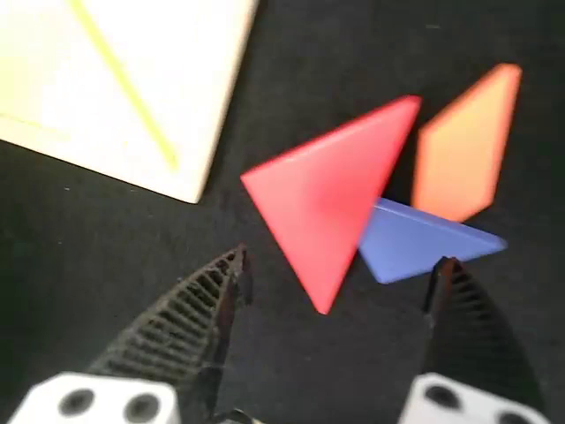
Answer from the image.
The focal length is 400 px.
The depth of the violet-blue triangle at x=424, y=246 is 0.157 meters.
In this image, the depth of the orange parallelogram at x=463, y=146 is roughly 0.148 meters.
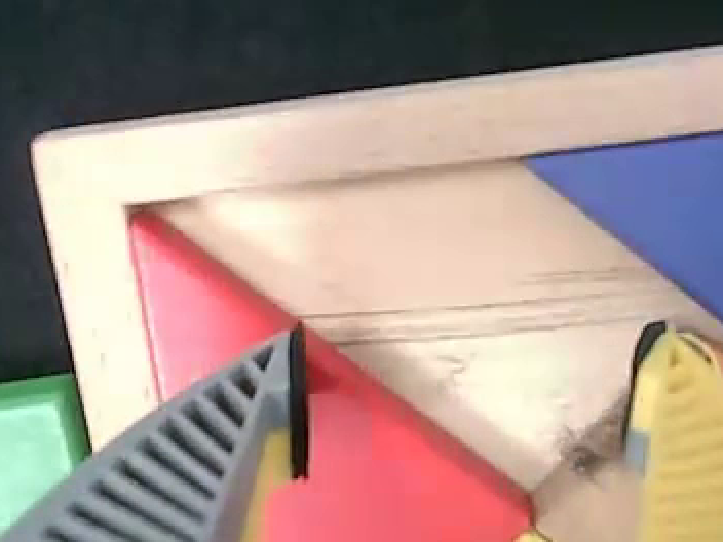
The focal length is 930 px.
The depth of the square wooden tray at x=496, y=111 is 0.116 meters.
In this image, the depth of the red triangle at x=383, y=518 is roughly 0.133 meters.
